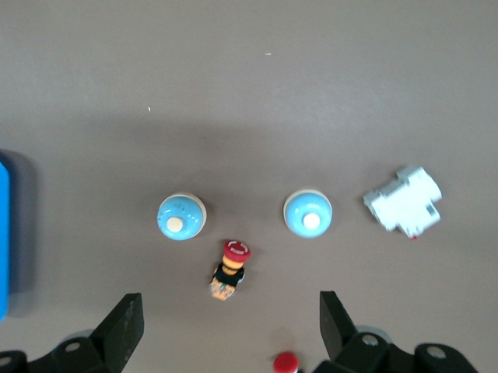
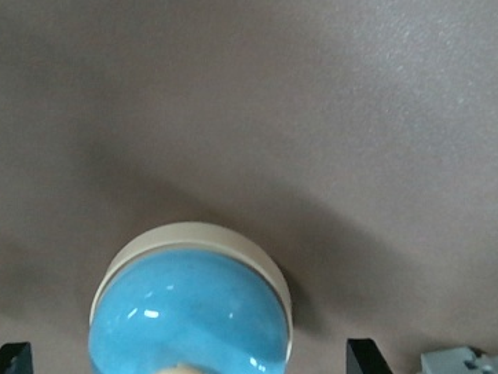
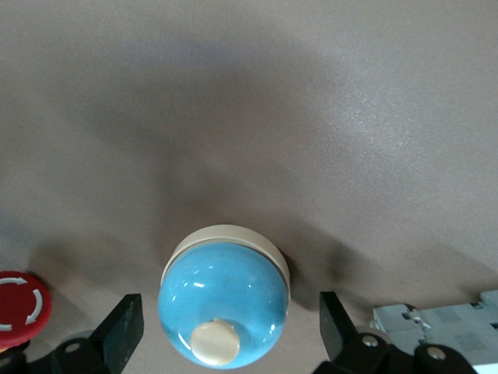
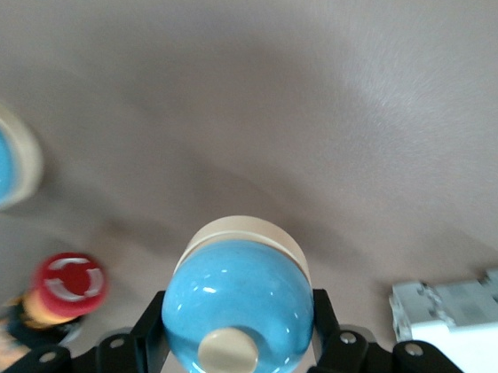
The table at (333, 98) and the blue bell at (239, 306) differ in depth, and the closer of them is the blue bell.
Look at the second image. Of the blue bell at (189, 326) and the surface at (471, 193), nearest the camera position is the blue bell at (189, 326).
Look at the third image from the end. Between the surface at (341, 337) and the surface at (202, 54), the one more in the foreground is the surface at (202, 54).
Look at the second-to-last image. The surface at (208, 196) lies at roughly 14.1 centimetres from the camera.
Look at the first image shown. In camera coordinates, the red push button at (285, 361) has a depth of 44.1 centimetres.
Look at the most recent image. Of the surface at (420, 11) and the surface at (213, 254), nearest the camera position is the surface at (213, 254).
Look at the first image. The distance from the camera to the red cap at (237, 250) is 39.9 centimetres.
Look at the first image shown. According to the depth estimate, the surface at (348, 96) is 37.4 centimetres from the camera.
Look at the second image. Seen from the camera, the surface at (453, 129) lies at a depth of 15.4 centimetres.
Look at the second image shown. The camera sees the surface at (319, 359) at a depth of 17.8 centimetres.
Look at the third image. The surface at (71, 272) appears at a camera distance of 15.8 centimetres.
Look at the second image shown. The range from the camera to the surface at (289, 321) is 16.5 centimetres.
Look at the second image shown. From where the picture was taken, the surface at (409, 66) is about 14.8 centimetres away.
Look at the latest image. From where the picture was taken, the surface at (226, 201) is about 18.8 centimetres away.
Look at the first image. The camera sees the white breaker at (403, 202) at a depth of 36.2 centimetres.
